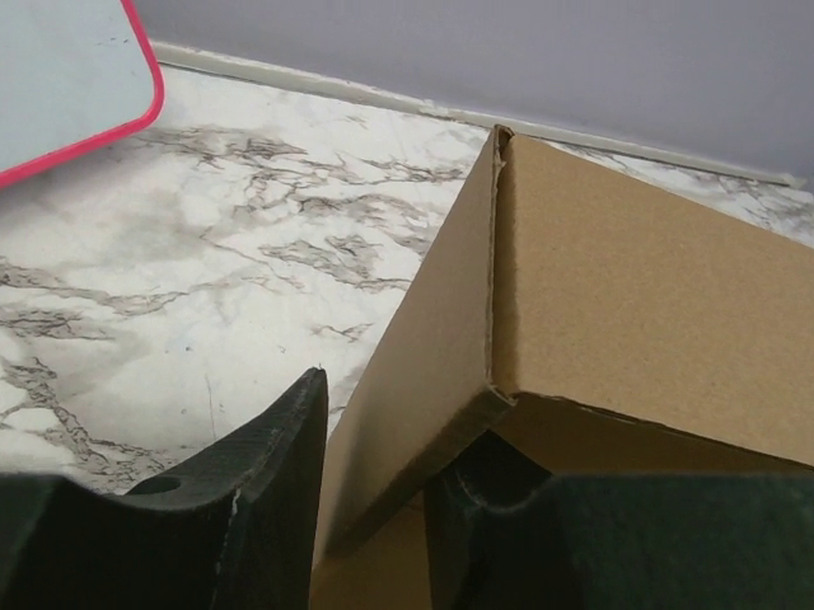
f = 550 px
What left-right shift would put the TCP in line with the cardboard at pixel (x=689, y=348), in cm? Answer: right 5.5
